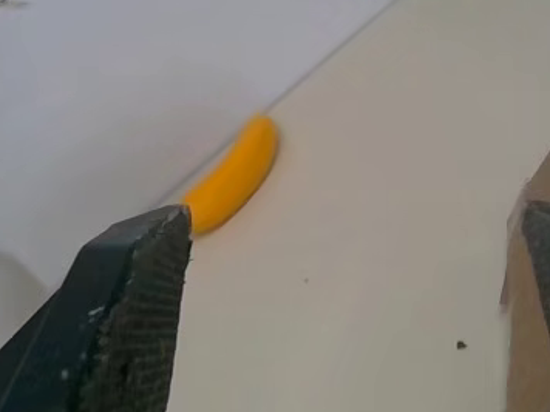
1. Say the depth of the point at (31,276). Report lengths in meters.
0.411 meters
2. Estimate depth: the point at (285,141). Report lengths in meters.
0.572 meters
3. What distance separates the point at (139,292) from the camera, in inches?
3.1 inches
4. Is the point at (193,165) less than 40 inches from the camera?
Yes
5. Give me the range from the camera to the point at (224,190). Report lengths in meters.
0.509 meters
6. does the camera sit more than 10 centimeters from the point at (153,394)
No
